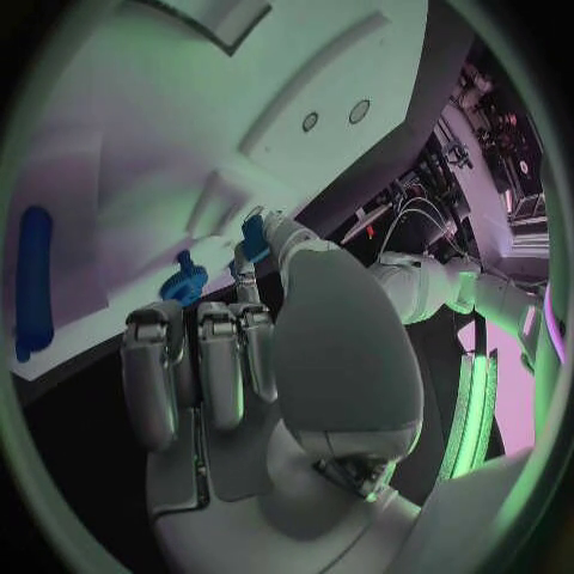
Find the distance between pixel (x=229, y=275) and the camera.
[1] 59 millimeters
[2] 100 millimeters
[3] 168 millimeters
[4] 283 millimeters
4
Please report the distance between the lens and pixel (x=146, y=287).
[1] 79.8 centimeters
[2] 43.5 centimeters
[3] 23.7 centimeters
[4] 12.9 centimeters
4
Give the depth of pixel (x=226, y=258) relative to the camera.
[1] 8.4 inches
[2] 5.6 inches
1
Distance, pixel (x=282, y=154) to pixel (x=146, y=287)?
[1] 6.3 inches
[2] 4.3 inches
1
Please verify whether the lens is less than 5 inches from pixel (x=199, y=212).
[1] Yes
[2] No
1
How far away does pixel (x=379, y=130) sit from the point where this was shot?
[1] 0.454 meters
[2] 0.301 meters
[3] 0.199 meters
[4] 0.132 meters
4
